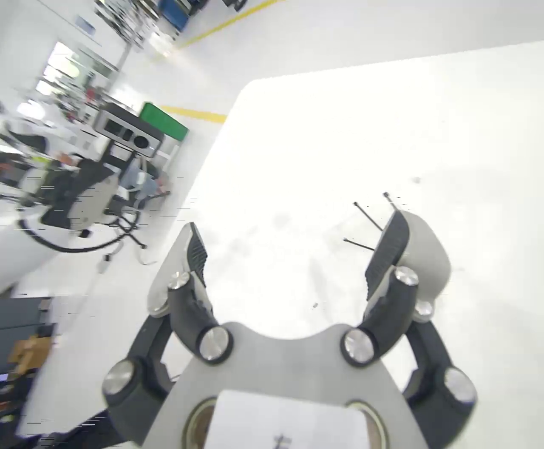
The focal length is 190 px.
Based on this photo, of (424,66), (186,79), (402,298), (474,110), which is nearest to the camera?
(402,298)

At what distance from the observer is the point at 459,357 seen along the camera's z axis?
16.9 cm

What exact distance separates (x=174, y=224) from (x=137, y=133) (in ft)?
1.093

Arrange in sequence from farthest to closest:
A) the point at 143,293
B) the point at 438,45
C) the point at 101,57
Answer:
the point at 101,57 → the point at 143,293 → the point at 438,45

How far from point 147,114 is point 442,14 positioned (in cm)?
267.4

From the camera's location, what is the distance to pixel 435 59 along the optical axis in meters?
0.258

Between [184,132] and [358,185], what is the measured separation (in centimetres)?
280.7

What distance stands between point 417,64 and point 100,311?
3.595m

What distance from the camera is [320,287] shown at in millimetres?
255

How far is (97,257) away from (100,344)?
1.412m

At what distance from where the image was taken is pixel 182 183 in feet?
7.083

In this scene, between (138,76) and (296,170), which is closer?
(296,170)

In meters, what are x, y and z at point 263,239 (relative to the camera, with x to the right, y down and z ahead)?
(-0.044, 0.051, 0.332)

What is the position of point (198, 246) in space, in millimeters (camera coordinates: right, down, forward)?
(-49, 20, 103)

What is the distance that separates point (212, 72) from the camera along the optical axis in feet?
8.467

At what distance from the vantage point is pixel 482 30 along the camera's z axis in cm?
86.6

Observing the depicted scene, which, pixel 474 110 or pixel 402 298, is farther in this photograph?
pixel 474 110

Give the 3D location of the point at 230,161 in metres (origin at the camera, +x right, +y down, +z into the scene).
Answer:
(-0.142, -0.120, 0.465)

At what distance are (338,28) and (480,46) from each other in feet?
3.215

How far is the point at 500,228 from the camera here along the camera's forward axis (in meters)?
0.178

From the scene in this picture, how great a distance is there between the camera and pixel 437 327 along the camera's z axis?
0.182 m

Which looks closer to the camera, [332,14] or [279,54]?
[332,14]

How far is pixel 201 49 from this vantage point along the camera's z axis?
312.6 centimetres
